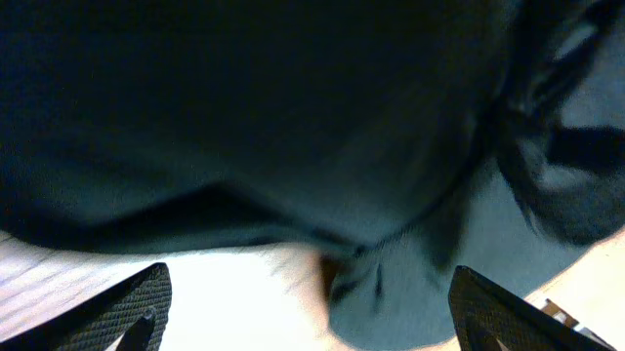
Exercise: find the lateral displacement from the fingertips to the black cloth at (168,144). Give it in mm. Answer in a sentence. Measured sideways from the fingers, the position of the black cloth at (168,144) is 42 mm left.
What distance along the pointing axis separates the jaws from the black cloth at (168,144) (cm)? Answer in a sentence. Along the gripper's pointing direction, the black cloth at (168,144) lies ahead of the fingertips by 1.7 cm.
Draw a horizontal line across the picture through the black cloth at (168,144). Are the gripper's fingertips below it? Yes.
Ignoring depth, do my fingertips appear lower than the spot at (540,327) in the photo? No.
